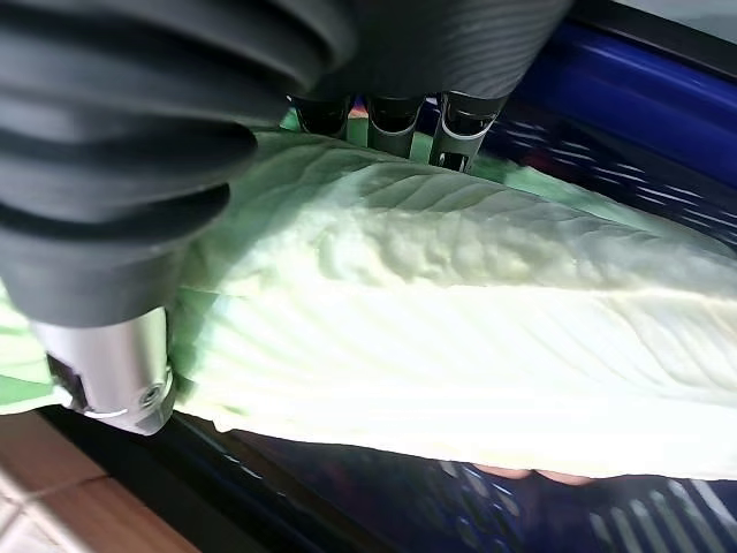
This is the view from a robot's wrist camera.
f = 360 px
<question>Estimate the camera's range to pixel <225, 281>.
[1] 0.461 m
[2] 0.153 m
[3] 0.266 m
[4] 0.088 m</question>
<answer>4</answer>
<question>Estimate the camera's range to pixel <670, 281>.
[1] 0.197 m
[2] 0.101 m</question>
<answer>2</answer>
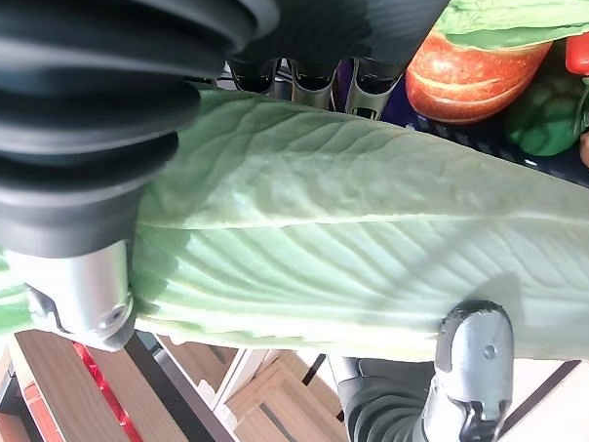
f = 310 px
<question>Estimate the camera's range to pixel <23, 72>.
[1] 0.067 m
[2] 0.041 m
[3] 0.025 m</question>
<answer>2</answer>
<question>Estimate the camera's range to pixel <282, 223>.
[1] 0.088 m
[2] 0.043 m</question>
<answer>1</answer>
